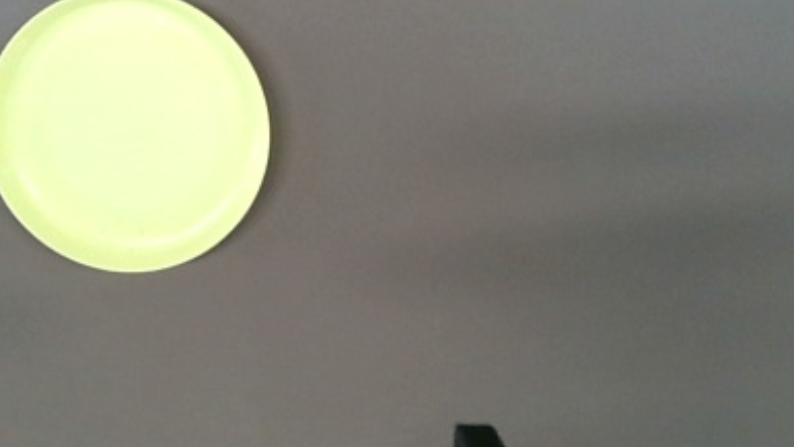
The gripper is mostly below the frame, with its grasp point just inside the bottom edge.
Query: Up or down, and how much, to bring the fingers in line with the yellow disc in the wrist camera picture, in centimeters? Round it.
Result: up: 3 centimetres
Query: Along the gripper's forward direction, how far do the fingertips have left to the yellow disc, in centimeters? Round it.
Result: 37 centimetres
Query: Where does the yellow disc sit, left or right, with respect to the gripper?
Result: left
